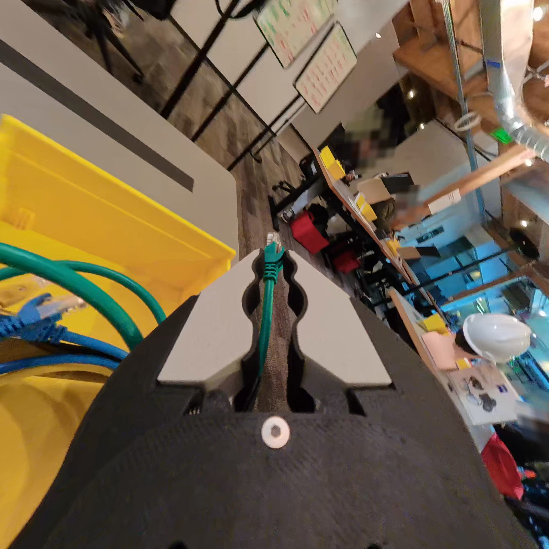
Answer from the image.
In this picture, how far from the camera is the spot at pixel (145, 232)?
24.9cm

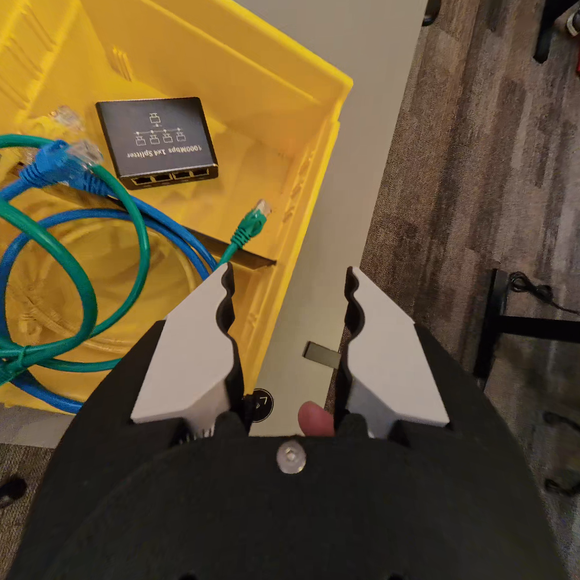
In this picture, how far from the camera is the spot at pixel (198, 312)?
9.4cm

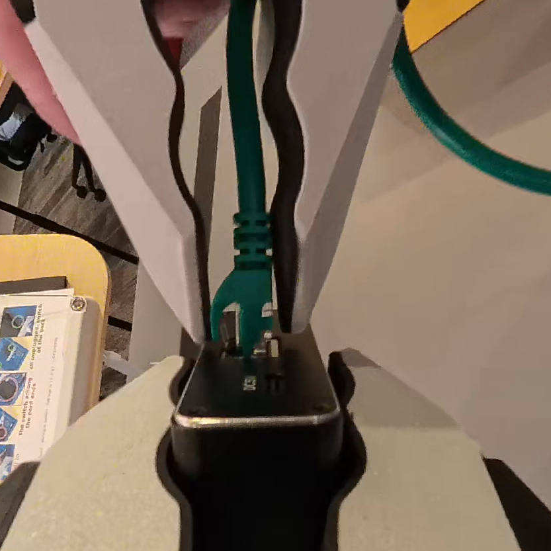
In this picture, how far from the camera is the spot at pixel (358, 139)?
11.7cm

